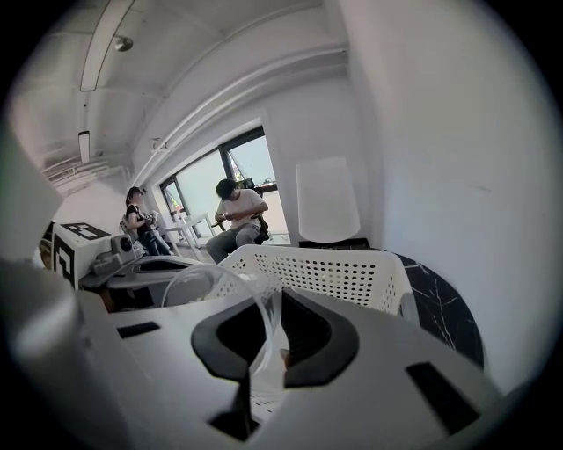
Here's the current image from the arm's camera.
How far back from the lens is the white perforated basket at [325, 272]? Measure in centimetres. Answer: around 26.8 cm
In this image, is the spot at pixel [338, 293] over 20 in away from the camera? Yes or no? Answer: no
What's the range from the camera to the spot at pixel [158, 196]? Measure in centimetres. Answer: around 298.8 cm
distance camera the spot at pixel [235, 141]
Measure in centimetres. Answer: around 181.0 cm
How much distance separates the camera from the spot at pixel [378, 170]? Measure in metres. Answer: around 0.892 m
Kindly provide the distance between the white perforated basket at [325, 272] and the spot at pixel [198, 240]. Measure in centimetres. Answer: around 347.5 cm
